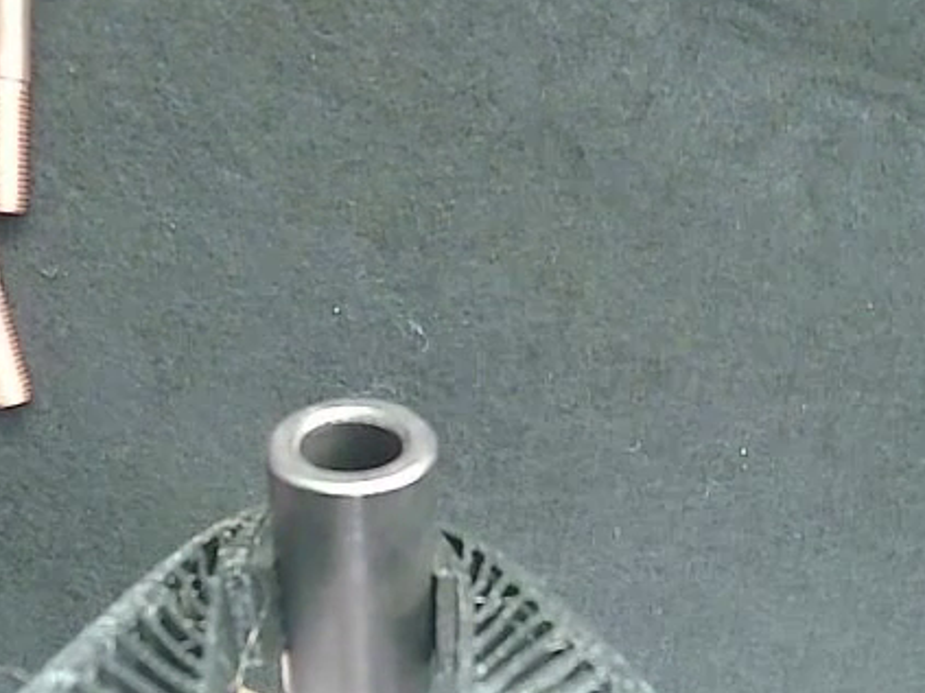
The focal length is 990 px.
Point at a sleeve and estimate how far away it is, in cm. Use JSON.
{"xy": [348, 538], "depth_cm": 11.1}
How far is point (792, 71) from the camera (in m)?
0.270
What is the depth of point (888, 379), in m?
0.275
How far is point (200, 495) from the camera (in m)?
0.253
